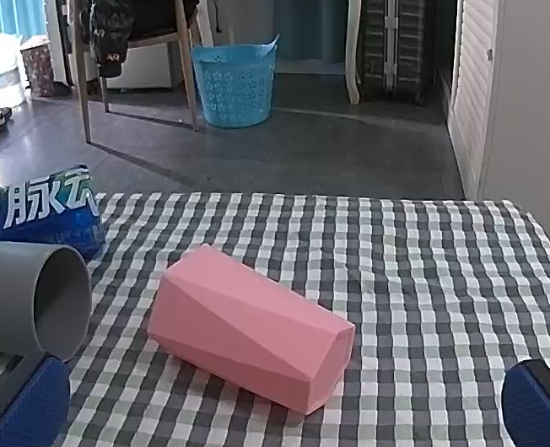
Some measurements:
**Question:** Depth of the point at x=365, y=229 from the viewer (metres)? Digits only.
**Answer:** 0.410

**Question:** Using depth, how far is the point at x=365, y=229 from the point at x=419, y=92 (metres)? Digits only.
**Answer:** 1.987

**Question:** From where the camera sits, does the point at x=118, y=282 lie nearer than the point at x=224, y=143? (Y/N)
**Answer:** Y

